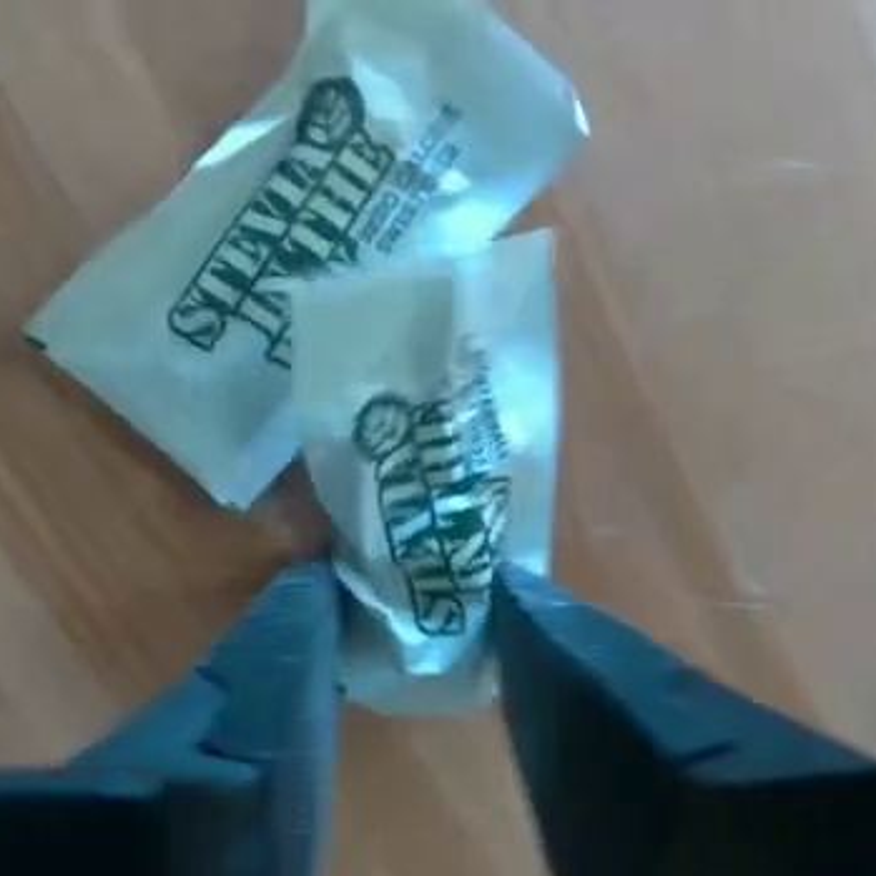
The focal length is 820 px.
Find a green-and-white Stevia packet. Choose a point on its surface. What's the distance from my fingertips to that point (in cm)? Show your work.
Where the fingertips would meet: pixel (421, 594), depth ≈ 10.9 cm
Green-and-white Stevia packet: pixel (427, 352), depth ≈ 8.4 cm
Forward = object depth - fingertip depth = 8.4 - 10.9 = -2.5 cm
Right of the fingertips ≈ -0.2 cm
Down from the fingertips ≈ -2.9 cm
Distance = sqrt(forward^2 + right^2 + down^2) = sqrt((-2.5)^2 + (-0.2)^2 + (-2.9)^2) = 3.8 cm
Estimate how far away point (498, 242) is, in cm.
8.4
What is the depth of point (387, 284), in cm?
8.2
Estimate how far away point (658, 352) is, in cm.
9.5
